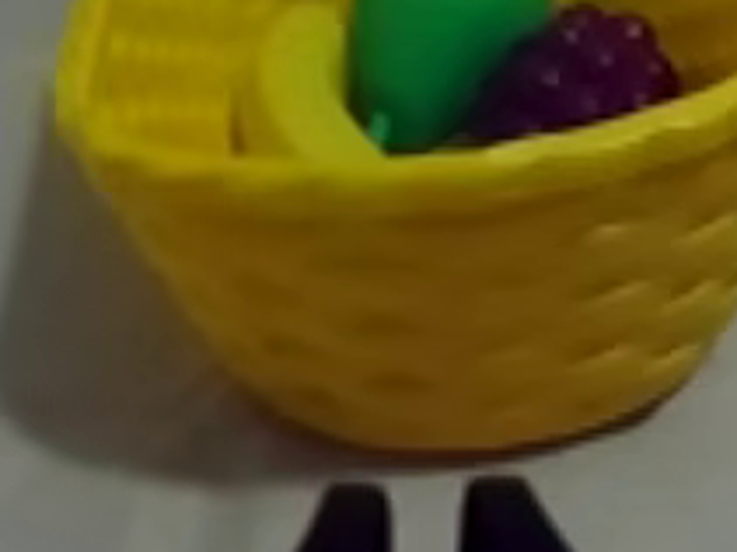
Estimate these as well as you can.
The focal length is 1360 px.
<question>How far away from the viewer does the banana at 295,92 sit?</question>
<answer>397mm</answer>
<question>Find the real distance, not the image one, between the yellow basket at 441,274 and point 291,246.</question>
<answer>31mm</answer>
<question>Please report the distance between the lens and the green pear at 441,12.</question>
<answer>401mm</answer>
<question>What depth does the camera see the yellow basket at 441,274 at?</question>
<answer>275mm</answer>
<question>Point 550,40 nearer to the lens than point 504,403?</question>
<answer>No</answer>
